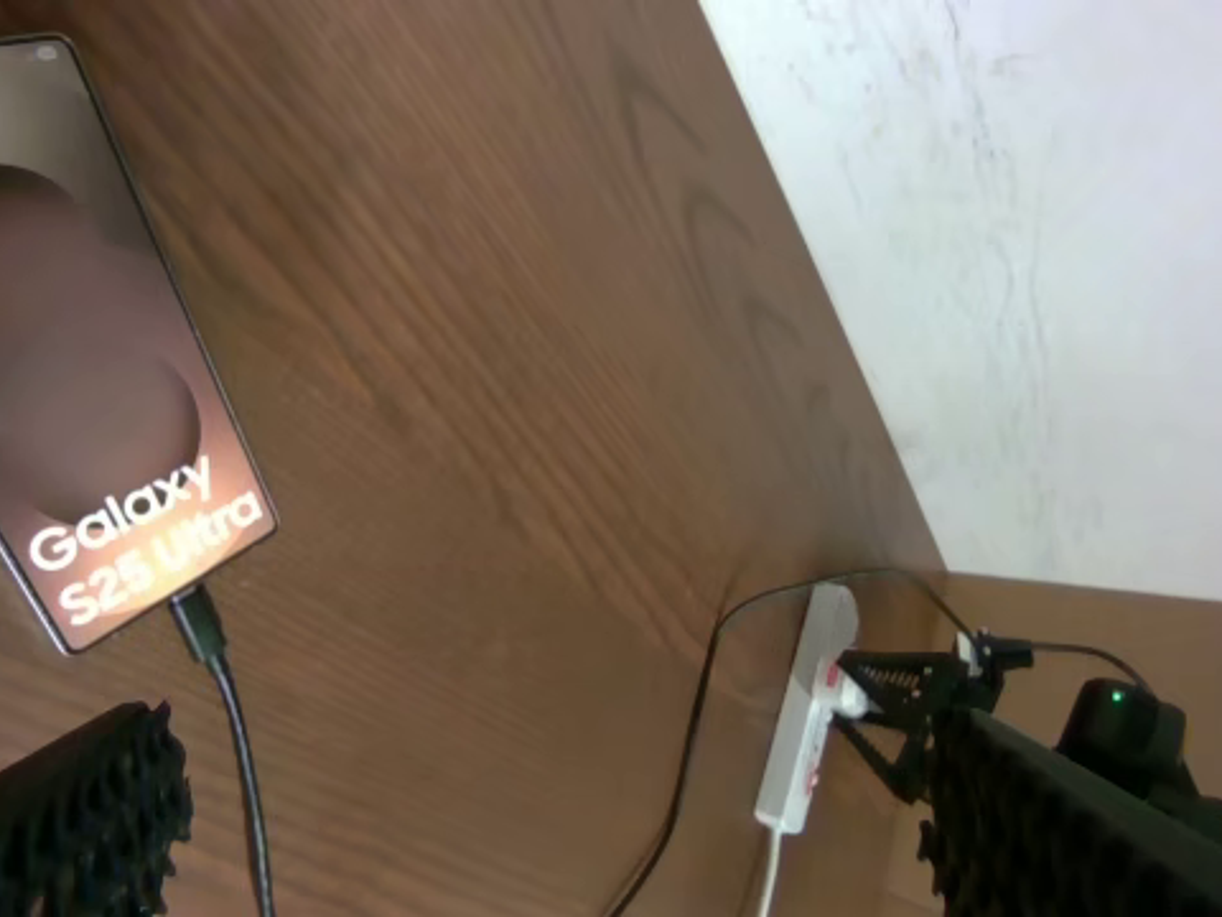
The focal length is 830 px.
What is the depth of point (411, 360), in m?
0.348
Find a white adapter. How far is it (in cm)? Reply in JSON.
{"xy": [821, 696], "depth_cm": 67.0}
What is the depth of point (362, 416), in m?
0.329
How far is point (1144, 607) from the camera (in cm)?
98.6
